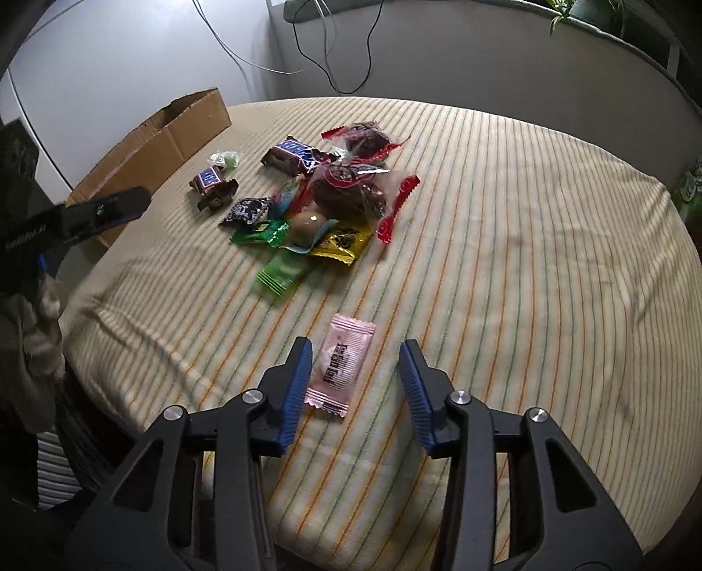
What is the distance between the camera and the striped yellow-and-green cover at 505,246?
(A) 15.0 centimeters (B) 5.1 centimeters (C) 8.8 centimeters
A
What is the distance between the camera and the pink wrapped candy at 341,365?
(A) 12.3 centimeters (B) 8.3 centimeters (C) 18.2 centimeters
A
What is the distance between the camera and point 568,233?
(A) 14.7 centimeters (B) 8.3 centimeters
A
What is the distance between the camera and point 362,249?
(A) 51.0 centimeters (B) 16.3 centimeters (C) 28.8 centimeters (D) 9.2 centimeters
B
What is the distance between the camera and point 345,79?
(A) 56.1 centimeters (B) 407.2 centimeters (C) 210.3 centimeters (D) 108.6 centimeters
A
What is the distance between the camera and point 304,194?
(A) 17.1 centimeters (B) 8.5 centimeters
A
